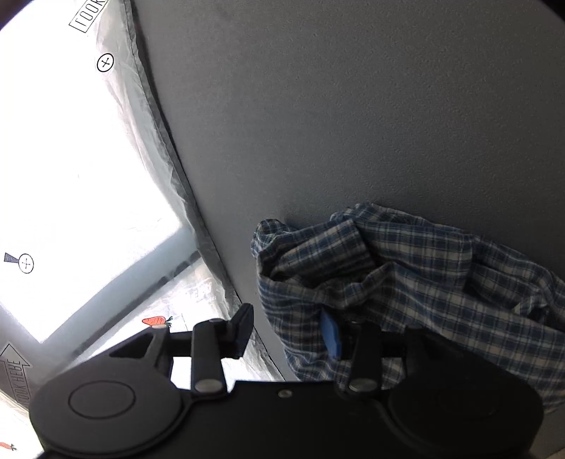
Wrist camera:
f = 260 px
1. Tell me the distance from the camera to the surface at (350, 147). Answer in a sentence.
That's 16.1 centimetres.
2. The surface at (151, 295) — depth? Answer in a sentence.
The depth is 35.4 centimetres.
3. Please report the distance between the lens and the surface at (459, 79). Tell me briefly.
8.8 centimetres or so.
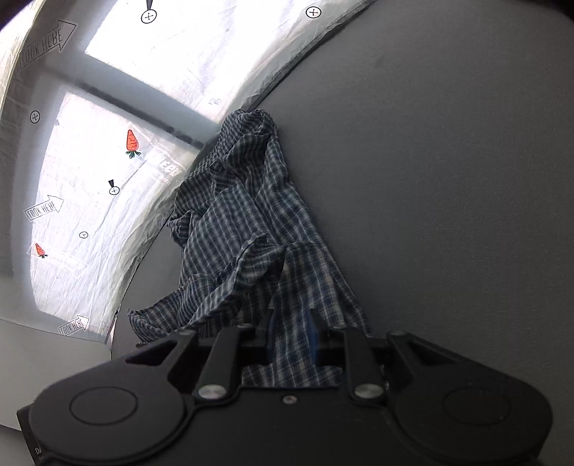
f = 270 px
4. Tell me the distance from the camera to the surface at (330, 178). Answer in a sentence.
That's 26.7 centimetres.
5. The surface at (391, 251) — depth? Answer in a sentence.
The depth is 20.0 centimetres.
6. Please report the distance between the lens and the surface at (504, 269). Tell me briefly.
13.6 centimetres or so.
